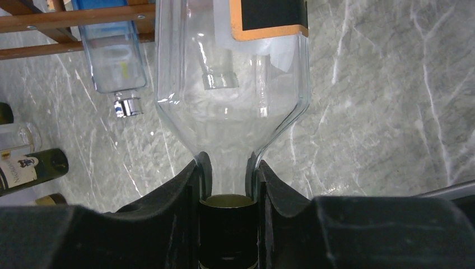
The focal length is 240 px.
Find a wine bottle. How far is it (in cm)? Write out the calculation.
Position in the image: (30, 169)
Endpoints: (26, 155), (35, 184)
Size in the image = √((35 − 26)² + (184 − 155)²) = 30 px
Physical size ≈ 6.9 cm
Depth = focal length × physical size ÷ size in the image = 240 × 6.9 ÷ 30 = 55.2 cm
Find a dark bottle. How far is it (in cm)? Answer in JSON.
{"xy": [5, 109], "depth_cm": 68.7}
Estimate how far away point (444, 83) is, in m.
0.210
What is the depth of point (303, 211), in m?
0.041
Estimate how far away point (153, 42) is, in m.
0.365
